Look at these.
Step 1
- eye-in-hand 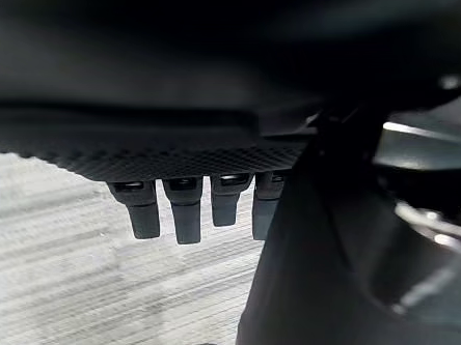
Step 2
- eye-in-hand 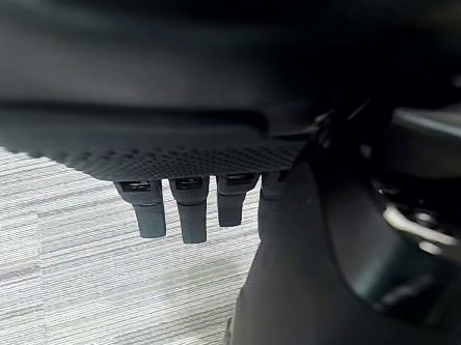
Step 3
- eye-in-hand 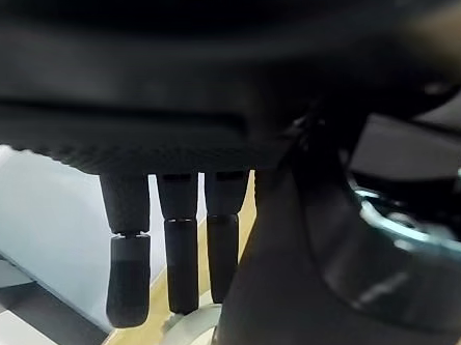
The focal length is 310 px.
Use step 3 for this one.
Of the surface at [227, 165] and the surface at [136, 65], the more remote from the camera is the surface at [227, 165].
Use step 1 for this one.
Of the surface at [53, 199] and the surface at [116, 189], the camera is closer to the surface at [116, 189].
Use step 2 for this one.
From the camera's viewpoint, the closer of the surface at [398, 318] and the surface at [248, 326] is the surface at [398, 318].
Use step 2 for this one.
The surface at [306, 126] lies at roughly 7.0 cm from the camera.
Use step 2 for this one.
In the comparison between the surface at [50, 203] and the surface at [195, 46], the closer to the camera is the surface at [195, 46].
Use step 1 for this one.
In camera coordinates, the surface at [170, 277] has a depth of 51.5 cm.
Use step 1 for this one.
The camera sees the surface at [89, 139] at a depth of 6.8 cm.
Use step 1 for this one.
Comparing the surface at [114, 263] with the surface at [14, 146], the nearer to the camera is the surface at [14, 146].
